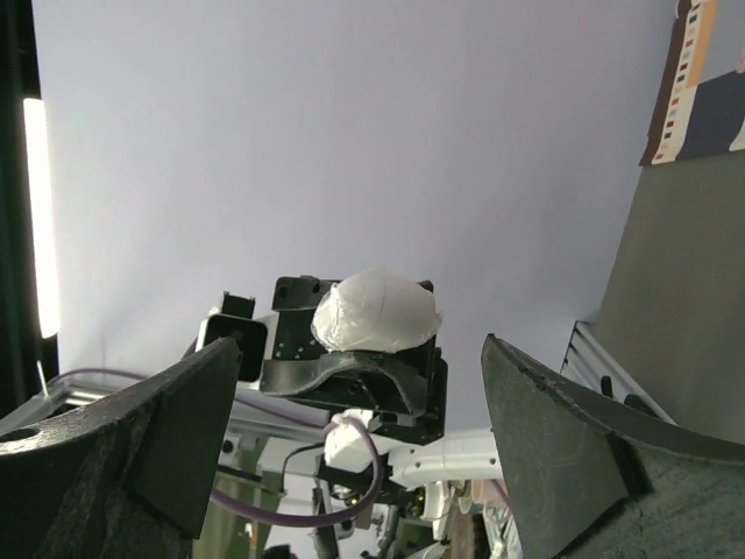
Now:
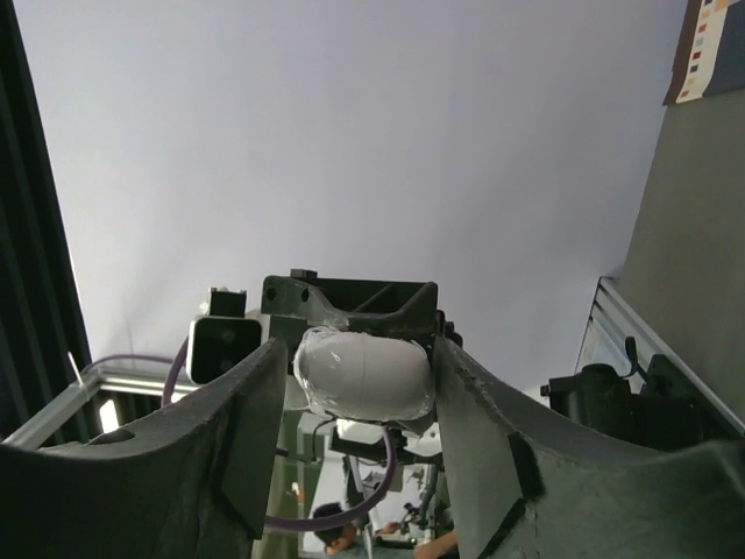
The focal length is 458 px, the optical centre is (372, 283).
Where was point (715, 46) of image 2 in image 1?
[686, 118]
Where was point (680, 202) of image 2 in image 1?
[654, 253]
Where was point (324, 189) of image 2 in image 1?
[318, 216]
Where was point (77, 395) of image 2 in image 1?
[40, 407]
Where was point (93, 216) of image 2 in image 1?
[82, 224]
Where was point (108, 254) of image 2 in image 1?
[92, 264]
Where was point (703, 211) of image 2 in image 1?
[675, 262]
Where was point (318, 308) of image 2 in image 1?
hidden
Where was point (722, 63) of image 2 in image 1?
[692, 133]
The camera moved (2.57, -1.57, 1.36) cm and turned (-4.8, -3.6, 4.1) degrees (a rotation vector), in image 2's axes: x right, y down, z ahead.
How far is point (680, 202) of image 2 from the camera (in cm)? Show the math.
Match in image 1: (654, 253)
Lens distortion: small
Corrected for the turn = (654, 253) rotated by (4.8, 3.6, -4.1) degrees = (694, 190)
Parallax in x = 694 - 680 = 14 px
Pixels from centre = 694 - 372 = 322 px
Depth = (focal length × move right - pixels from centre × move ahead) / parallax = (458 × 2.57 - 322 × 1.36) / 14 = (1177.06 - 437.92) / 14 = 739.14 / 14 = 52.8 cm
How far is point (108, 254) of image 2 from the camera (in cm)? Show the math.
Match in image 1: (92, 264)
Lens distortion: small
Corrected for the turn = (92, 264) rotated by (4.8, 3.6, -4.1) degrees = (127, 245)
Parallax in x = 127 - 108 = 19 px
Pixels from centre = 127 - 372 = -245 px
Depth = (focal length × move right - pixels from centre × move ahead) / parallax = (458 × 2.57 - (-245) × 1.36) / 19 = (1177.06 - (-333.2)) / 19 = 1510.26 / 19 = 79.5 cm
